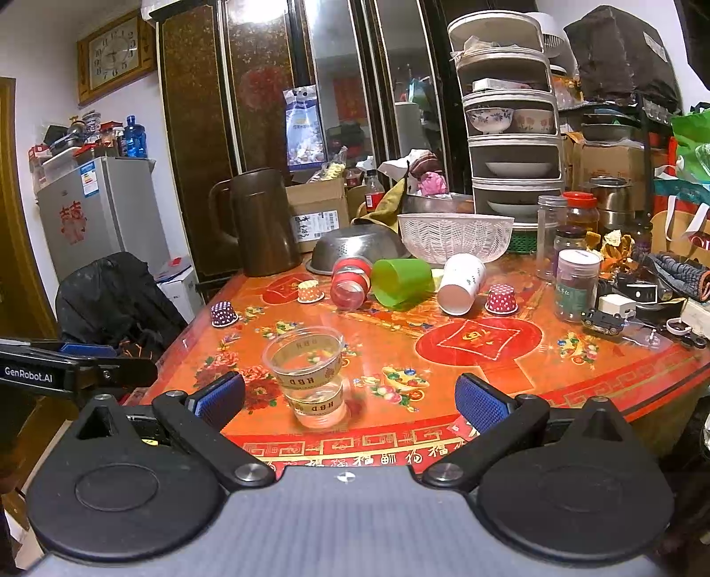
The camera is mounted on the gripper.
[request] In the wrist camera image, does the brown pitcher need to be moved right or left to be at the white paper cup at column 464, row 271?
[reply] Right
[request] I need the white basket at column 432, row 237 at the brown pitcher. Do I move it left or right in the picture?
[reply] Left
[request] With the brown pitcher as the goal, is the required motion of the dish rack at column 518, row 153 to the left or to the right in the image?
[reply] Left
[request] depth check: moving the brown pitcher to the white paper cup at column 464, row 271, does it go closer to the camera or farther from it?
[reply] Closer
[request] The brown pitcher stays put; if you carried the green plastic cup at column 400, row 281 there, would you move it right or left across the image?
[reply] Left
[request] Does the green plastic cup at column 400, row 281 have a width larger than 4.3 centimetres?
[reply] Yes
